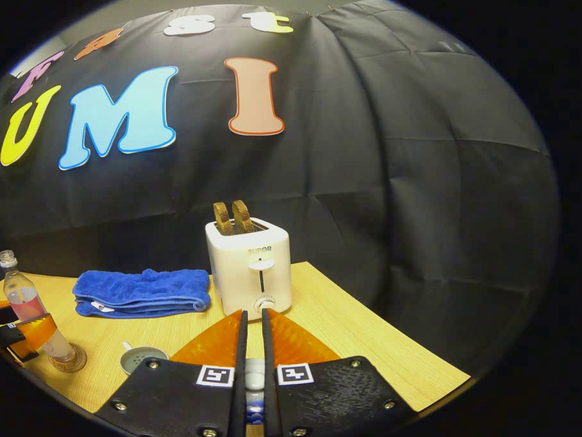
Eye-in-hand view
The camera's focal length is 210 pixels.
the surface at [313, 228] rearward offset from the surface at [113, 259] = 22.1 cm
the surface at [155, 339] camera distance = 21.5 cm
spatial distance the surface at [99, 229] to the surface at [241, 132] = 46.4 cm
